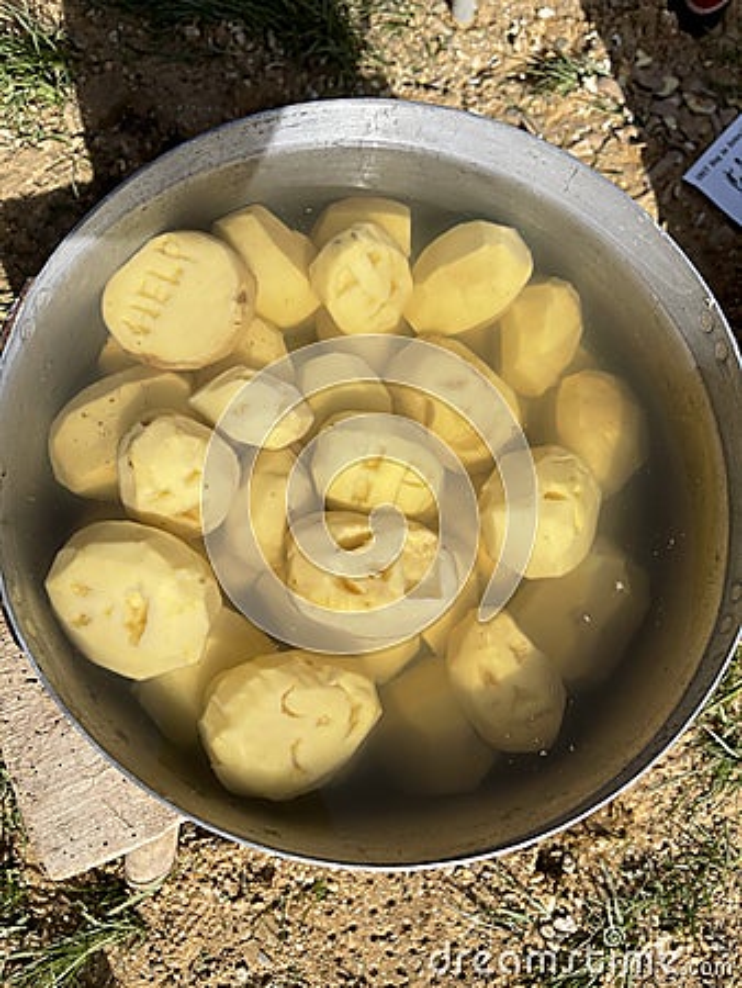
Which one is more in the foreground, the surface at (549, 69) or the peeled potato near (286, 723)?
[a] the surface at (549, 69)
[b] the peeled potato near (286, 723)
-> b
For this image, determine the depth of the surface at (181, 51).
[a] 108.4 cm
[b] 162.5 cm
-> a
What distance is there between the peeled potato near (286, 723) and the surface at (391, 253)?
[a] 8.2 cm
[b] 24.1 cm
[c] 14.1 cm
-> b
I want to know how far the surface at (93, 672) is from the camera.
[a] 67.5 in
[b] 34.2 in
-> b
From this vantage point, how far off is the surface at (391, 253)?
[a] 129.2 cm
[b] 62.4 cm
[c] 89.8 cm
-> c
